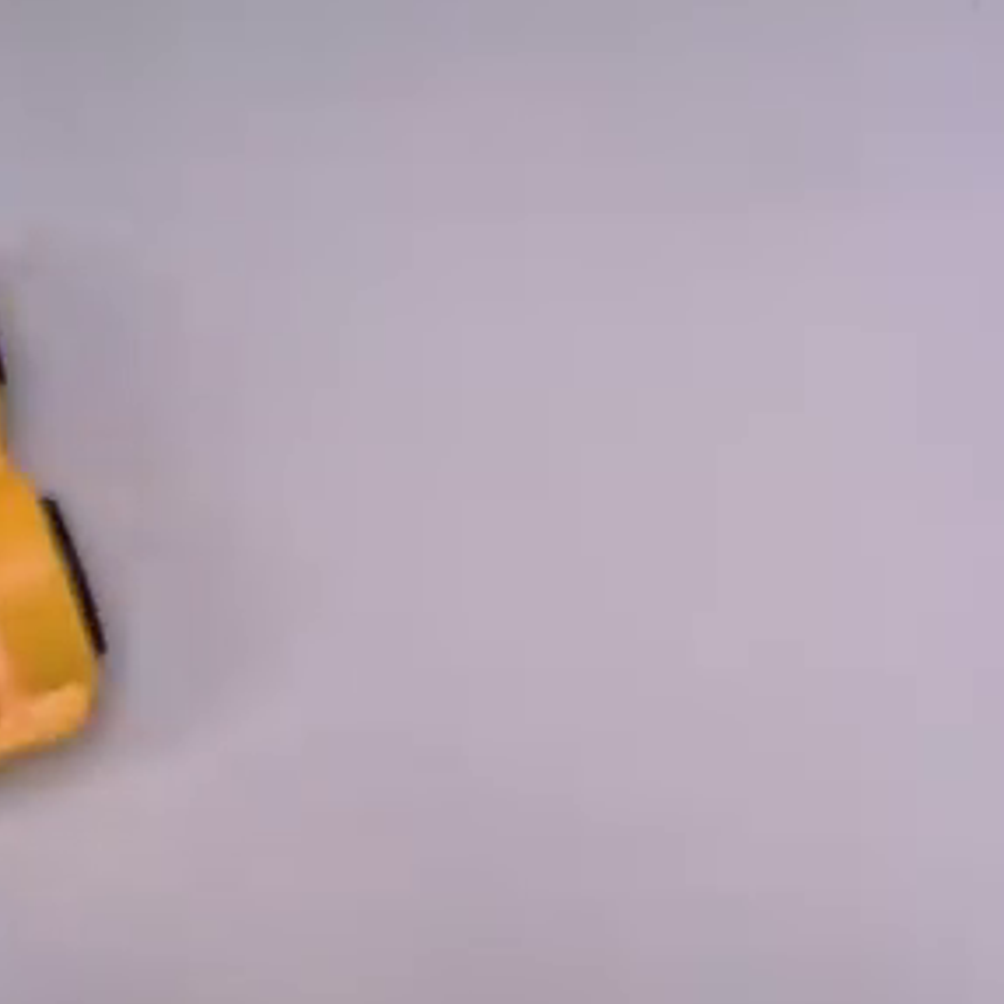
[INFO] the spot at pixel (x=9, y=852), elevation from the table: 0 mm
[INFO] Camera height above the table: 224 mm
